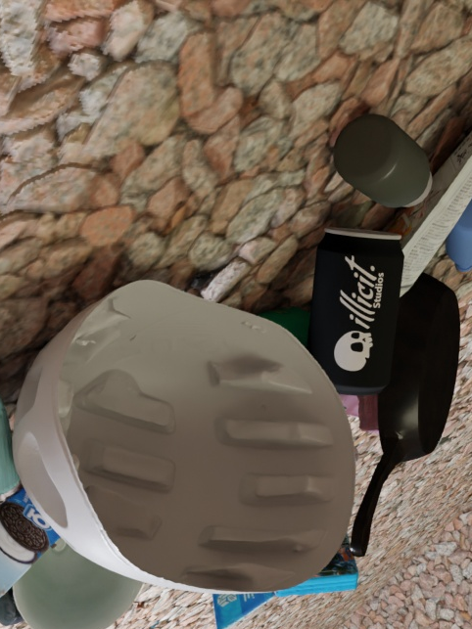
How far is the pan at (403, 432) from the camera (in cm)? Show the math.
Edge pixels: (429, 274), (364, 554)
Actual span ≈ 32.7 cm
Span in the image = √((429 - 364)² + (554 - 274)²) = 287 px
Focal length ≈ 900 px
Distance = focal length × actual span / span in the image = 900 × 32.7 / 287 = 102.5 cm
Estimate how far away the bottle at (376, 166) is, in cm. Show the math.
Edge pixels: (343, 128), (423, 199)
Actual span ≈ 8.9 cm
Span in the image = √((423 - 343)² + (199 - 128)²) = 107 px
Distance = focal length × actual span / span in the image = 900 × 8.9 / 107 = 74.9 cm
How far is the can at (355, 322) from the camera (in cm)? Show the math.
Edge pixels: (360, 229), (343, 395)
Actual span ≈ 15.3 cm
Span in the image = √((360 - 343)² + (395 - 229)²) = 167 px
Distance = focal length × actual span / span in the image = 900 × 15.3 / 167 = 82.5 cm
